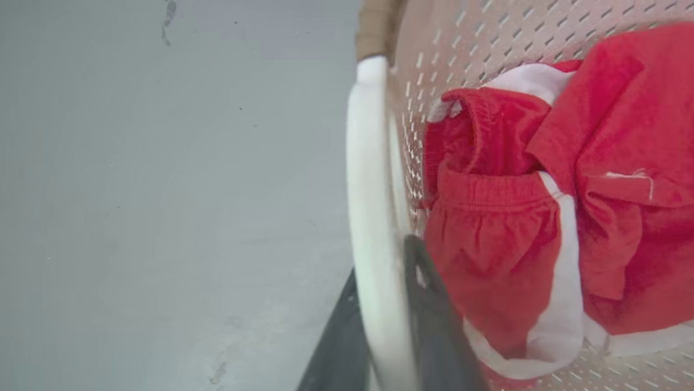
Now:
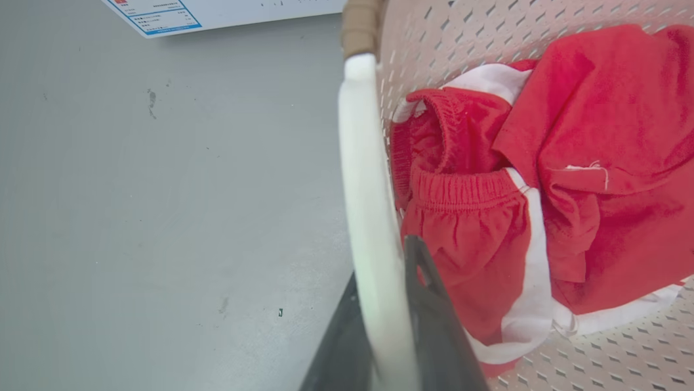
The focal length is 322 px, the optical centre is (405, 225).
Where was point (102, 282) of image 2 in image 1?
[107, 280]
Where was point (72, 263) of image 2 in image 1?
[77, 249]
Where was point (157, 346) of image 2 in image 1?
[161, 374]
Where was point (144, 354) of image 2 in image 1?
[145, 379]
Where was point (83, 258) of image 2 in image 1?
[89, 245]
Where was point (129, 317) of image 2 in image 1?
[133, 329]
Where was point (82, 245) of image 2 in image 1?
[90, 229]
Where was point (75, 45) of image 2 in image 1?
out of view
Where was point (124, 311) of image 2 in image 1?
[128, 320]
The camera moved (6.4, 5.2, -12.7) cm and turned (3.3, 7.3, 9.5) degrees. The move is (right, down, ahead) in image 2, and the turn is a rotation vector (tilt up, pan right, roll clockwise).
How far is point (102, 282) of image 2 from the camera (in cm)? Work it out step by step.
In image 1: (107, 280)
Lens distortion: too large to triangulate
Estimated depth ≈ 39.7 cm
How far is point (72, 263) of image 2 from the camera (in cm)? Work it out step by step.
In image 1: (77, 249)
Lens distortion: too large to triangulate
Estimated depth ≈ 39.8 cm
